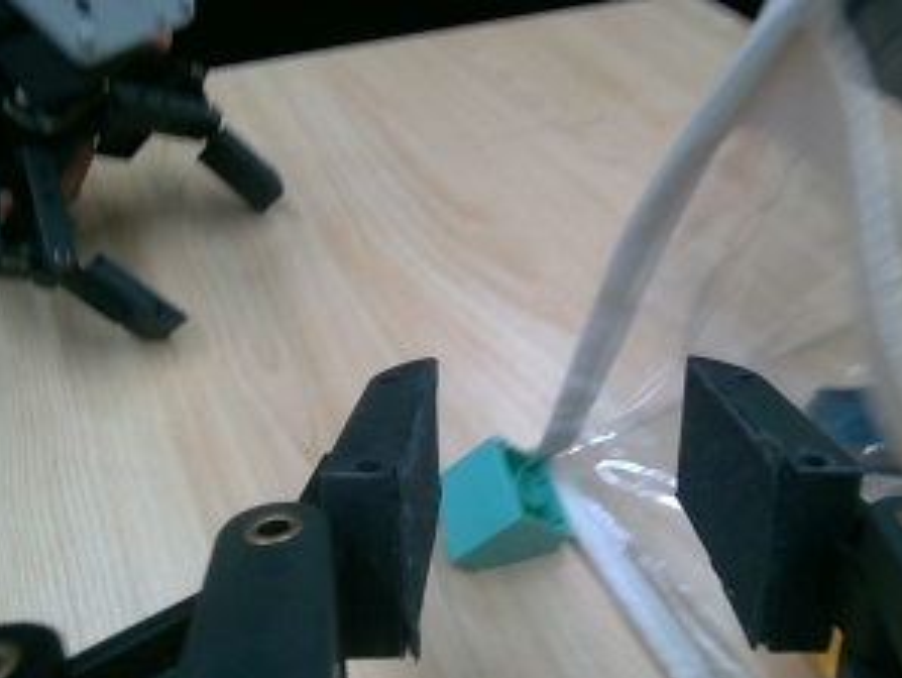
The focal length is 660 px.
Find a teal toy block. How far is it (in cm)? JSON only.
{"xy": [506, 525], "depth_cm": 20.2}
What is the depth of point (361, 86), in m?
0.43
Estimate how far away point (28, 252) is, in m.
0.24
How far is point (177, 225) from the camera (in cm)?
32.6
